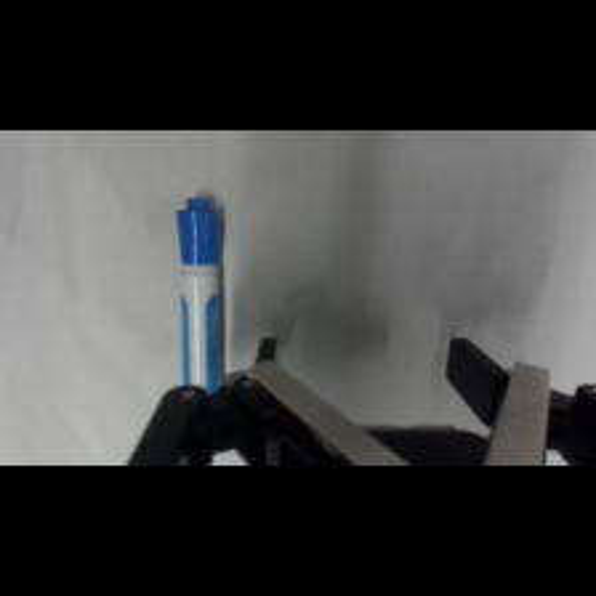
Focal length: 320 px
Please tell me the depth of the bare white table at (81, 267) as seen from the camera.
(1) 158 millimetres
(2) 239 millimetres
(1)
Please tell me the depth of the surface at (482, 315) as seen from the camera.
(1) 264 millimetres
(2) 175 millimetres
(2)
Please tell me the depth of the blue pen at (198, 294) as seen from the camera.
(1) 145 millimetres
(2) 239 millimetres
(1)
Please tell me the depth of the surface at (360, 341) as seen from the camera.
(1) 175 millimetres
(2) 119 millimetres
(1)
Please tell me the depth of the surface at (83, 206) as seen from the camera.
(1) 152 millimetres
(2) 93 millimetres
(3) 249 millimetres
(1)
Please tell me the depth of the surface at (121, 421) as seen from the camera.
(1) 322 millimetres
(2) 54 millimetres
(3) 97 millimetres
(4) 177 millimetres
(4)
